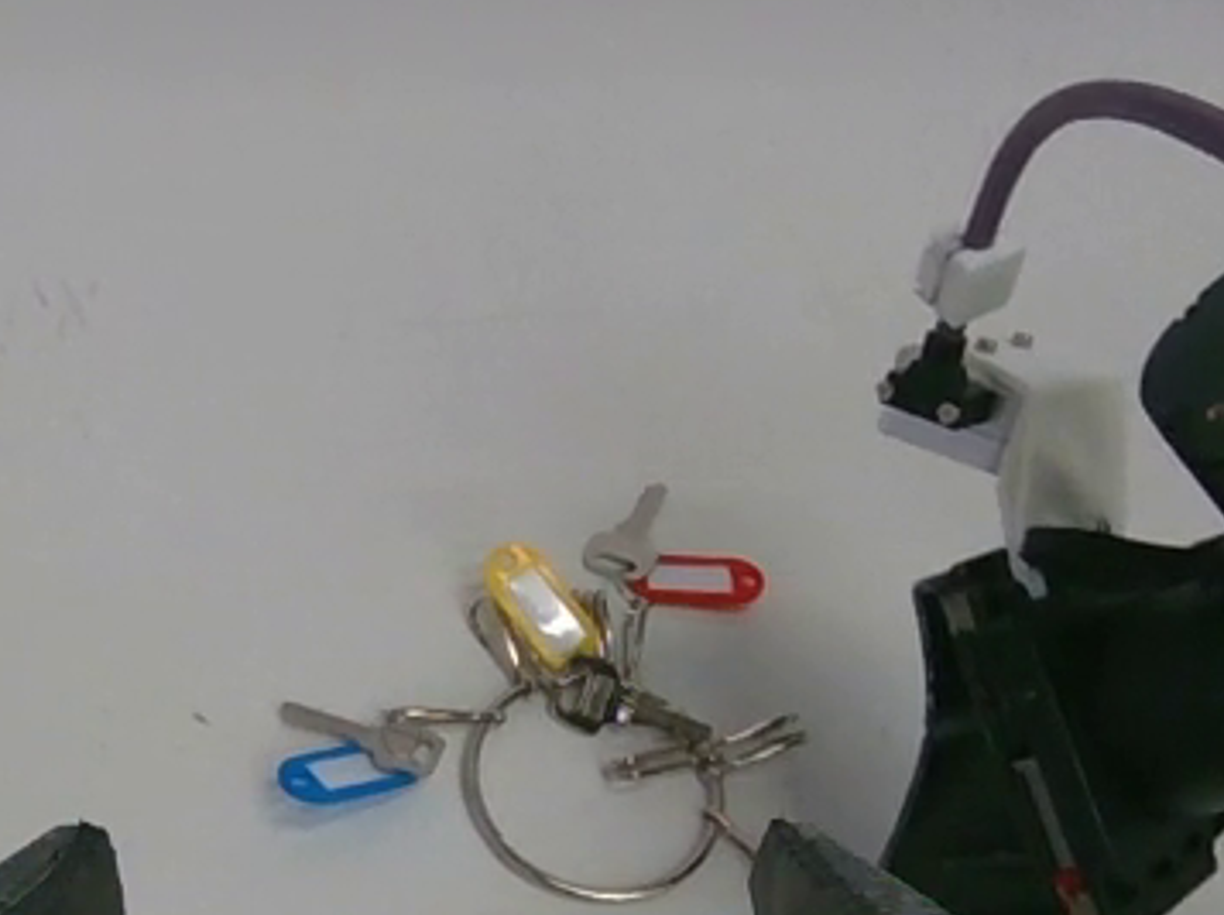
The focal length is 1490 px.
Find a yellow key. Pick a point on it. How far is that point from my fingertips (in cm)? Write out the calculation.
Where the fingertips would meet: at (445, 857), depth ~ 14.9 cm
Yellow key: at (529, 591), depth ~ 50.3 cm
Ahead = object depth - fingertip depth = 50.3 - 14.9 = 35.4 cm
Right of the fingertips ~ 2.5 cm
Down from the fingertips ~ -4.6 cm
Straight-line distance = sqrt(ahead**2 + right**2 + down**2) = sqrt(35.4**2 + 2.5**2 + (-4.6)**2) = 35.8 cm
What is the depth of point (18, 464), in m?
0.527
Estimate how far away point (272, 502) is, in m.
0.530
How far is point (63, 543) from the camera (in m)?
0.508
